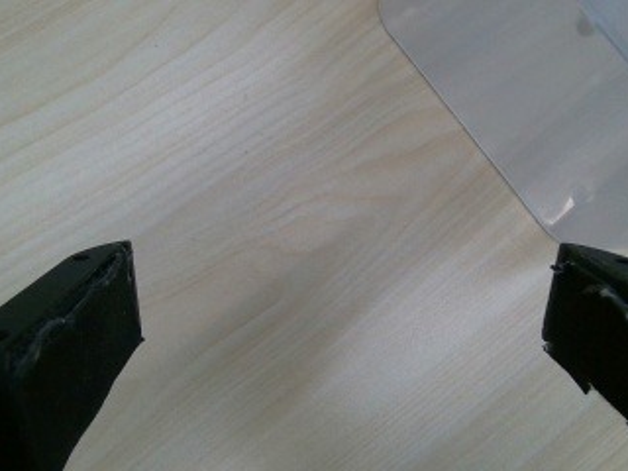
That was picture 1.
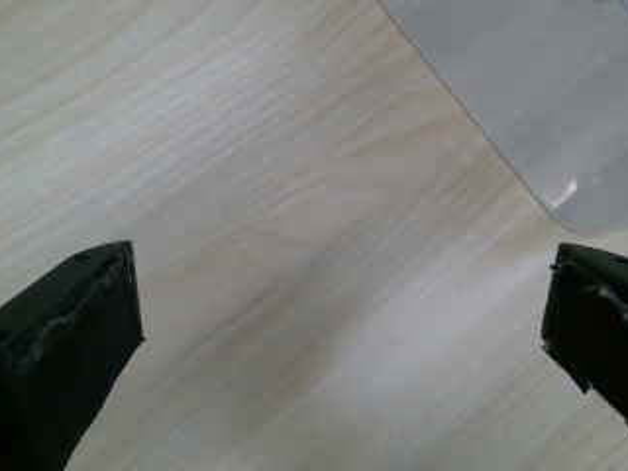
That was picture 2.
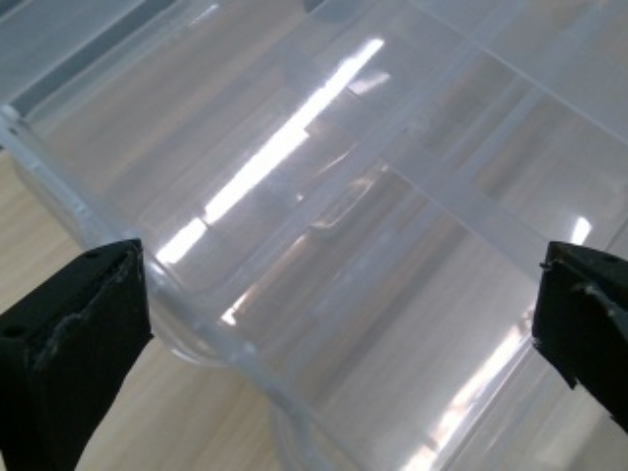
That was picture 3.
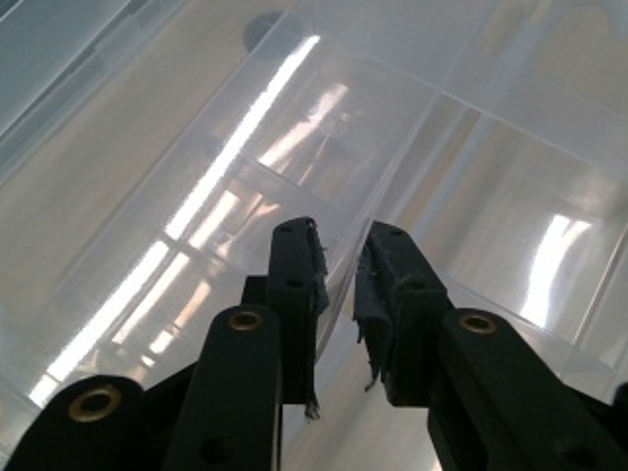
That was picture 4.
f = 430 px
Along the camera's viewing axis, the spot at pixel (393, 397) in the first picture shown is 0.19 m out.
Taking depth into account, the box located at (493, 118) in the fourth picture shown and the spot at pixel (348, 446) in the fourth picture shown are 0.25 m apart.
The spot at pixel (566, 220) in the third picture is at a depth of 0.30 m.
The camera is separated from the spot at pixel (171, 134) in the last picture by 0.31 m.
